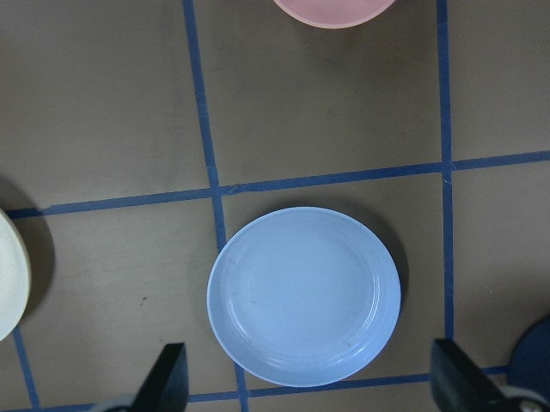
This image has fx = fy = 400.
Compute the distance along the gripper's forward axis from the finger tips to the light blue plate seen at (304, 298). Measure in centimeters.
approx. 26.3 centimeters
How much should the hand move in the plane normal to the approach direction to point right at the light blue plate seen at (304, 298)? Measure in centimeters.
right: 1.7 centimeters, then down: 7.1 centimeters
